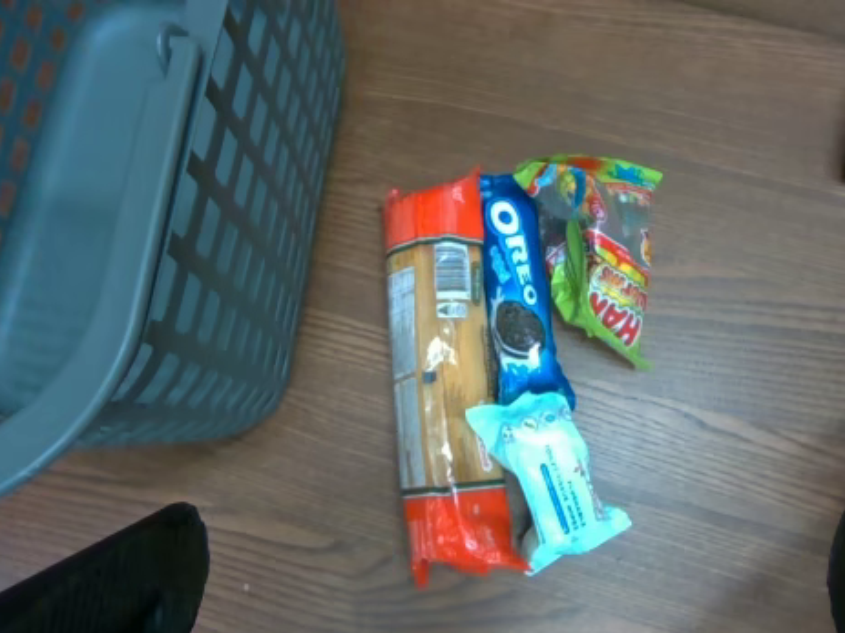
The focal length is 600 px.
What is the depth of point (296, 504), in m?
0.44
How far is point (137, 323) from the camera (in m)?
0.21
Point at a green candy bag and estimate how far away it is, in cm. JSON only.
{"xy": [592, 192], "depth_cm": 42.8}
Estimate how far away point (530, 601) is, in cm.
42.6
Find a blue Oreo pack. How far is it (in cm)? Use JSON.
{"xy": [515, 280], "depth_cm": 44.7}
